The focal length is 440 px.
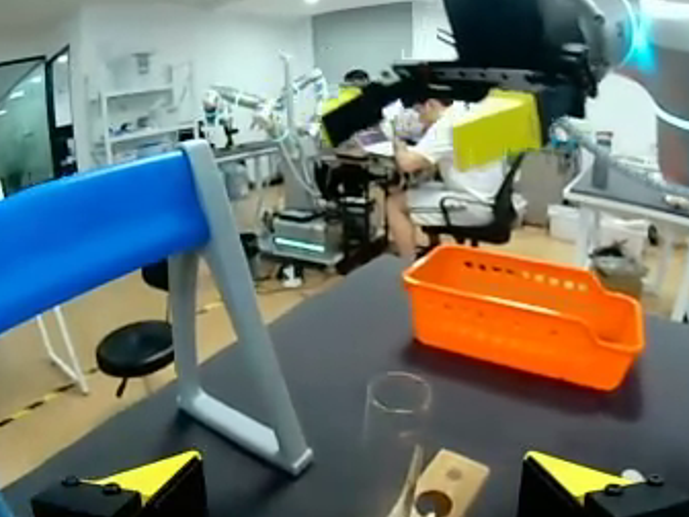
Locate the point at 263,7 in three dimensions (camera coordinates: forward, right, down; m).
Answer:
(5.009, -1.078, -3.344)

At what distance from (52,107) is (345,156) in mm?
4593

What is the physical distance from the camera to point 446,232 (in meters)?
2.311

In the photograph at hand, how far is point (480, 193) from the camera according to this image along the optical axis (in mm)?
2199

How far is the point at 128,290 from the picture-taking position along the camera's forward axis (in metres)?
2.679

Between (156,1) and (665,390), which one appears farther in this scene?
(156,1)

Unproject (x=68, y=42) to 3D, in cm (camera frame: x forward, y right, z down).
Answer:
(378.1, -312.5, -254.3)

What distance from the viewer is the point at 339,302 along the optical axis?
65.4 cm

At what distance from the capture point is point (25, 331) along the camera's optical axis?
217.7cm

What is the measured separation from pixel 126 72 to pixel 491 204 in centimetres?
407.8

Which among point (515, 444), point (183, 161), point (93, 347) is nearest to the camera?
point (183, 161)

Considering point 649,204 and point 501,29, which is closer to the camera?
point 501,29

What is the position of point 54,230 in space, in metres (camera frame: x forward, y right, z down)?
(0.209, -0.166, -0.020)

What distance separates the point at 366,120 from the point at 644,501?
0.740ft

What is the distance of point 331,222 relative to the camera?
106.68 inches

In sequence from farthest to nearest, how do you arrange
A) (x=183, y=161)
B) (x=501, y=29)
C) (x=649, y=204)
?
(x=649, y=204) → (x=183, y=161) → (x=501, y=29)

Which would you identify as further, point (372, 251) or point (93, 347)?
point (372, 251)

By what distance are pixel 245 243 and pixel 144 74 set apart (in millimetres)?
2916

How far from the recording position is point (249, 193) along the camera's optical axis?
17.210 ft

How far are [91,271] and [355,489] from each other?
0.866 ft

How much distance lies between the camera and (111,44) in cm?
383.4

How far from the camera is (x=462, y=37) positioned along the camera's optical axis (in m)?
0.245

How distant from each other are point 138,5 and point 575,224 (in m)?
5.012
